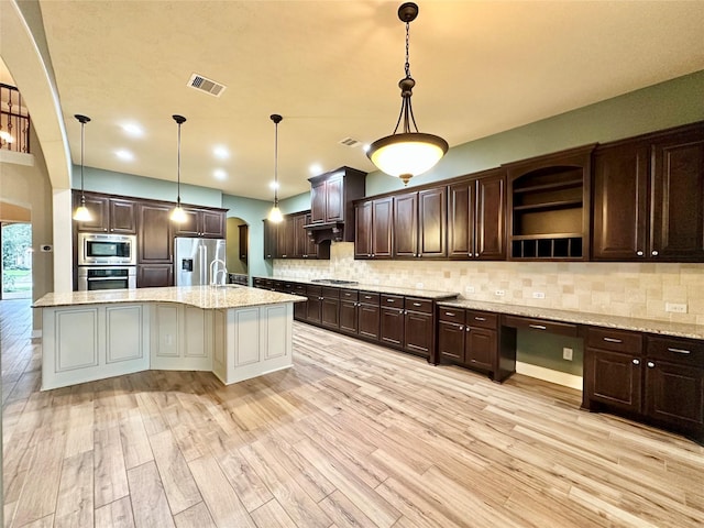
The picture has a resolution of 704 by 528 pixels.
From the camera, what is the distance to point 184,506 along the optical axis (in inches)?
73.3

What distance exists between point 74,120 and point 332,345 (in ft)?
14.6

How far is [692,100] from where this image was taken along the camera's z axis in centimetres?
281

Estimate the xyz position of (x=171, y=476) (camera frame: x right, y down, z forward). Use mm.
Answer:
(-1207, 1420, 2080)

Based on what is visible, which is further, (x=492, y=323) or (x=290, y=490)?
(x=492, y=323)

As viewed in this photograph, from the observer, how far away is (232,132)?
13.5ft

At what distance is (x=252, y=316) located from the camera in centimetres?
359

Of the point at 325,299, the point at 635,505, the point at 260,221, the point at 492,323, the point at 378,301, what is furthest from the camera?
the point at 260,221

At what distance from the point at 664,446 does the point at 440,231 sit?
297cm

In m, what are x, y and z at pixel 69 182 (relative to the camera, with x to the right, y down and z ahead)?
(-4.27, -1.24, 4.72)

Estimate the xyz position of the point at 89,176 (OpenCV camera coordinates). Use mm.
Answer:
(-4749, -1583, 5645)

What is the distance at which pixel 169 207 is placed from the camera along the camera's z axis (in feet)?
20.2

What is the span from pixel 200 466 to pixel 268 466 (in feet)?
1.54

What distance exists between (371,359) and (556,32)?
12.6 feet

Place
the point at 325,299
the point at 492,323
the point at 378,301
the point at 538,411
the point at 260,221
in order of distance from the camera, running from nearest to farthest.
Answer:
1. the point at 538,411
2. the point at 492,323
3. the point at 378,301
4. the point at 325,299
5. the point at 260,221

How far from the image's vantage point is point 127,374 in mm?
3654

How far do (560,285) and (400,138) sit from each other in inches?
112

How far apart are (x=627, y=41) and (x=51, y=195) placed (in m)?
7.63

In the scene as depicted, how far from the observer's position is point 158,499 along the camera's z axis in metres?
1.90

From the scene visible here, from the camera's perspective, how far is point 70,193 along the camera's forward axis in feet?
16.1

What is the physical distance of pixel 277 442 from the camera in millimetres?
2447

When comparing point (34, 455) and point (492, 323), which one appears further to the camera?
point (492, 323)

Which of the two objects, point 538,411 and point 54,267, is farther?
point 54,267
